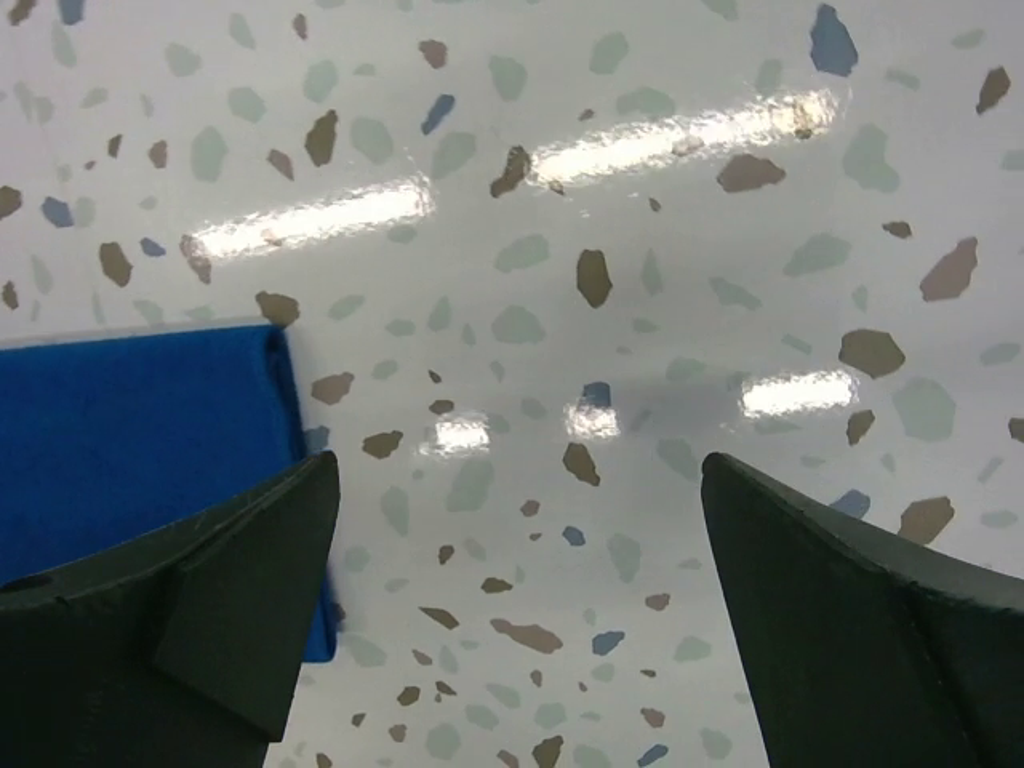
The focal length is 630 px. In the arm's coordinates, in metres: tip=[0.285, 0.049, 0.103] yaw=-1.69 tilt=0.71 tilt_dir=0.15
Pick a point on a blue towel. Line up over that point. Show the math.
Blue towel: pixel (133, 432)
Spot straight below the gripper: (576, 393)
Offset right in the image ≈ -0.194 m
Offset up in the image ≈ -0.023 m
Image right, in the arm's axes = (cos(yaw), sin(yaw)) = (cos(-1.69), sin(-1.69)) = (-0.119, -0.993)
Image up, in the arm's axes = (-sin(yaw), cos(yaw)) = (0.993, -0.119)
Move = offset right × image right + offset up × image up = -0.194 × (-0.119, -0.993) + (-0.023) × (0.993, -0.119) = (0.000, 0.195) m
Target = tip + move = (0.285, 0.049) + (0.000, 0.195) = (0.285, 0.244) m
Distance to move = √(0.000² + 0.195²) = 0.195 m
Lined up already (within 0.02 m)? 0.195 ≥ 0.02, so no
